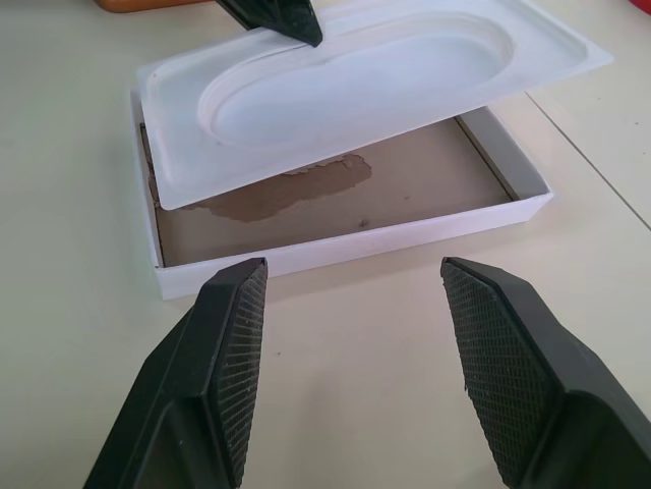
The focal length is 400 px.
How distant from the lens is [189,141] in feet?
0.497

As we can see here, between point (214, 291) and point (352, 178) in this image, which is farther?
point (352, 178)

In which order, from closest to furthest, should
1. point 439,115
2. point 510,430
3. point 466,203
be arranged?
point 510,430 < point 439,115 < point 466,203

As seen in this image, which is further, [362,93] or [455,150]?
[455,150]

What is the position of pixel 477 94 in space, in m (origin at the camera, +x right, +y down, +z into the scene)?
(0.061, -0.058, 0.155)

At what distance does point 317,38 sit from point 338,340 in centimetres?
12.9

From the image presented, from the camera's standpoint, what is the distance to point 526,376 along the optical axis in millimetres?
62

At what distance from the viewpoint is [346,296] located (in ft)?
0.533

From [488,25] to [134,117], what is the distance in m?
0.173

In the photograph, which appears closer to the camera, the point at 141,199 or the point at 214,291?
the point at 214,291

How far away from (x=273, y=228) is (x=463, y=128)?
0.455 feet

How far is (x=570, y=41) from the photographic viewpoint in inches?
6.61

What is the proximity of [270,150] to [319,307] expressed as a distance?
62mm

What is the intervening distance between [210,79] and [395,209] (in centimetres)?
10.1

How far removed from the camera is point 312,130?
0.150m

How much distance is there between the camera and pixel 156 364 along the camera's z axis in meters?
0.063

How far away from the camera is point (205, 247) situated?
16.5 cm

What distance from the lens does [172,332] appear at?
0.219 ft

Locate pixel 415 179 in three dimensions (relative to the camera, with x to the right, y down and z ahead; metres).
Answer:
(0.050, -0.034, 0.210)

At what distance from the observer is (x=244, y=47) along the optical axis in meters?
0.175

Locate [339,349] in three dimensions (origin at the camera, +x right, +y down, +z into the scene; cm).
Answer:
(0.7, 3.9, 14.7)

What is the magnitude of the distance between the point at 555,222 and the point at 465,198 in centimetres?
5.3

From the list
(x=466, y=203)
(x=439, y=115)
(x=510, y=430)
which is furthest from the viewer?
(x=466, y=203)
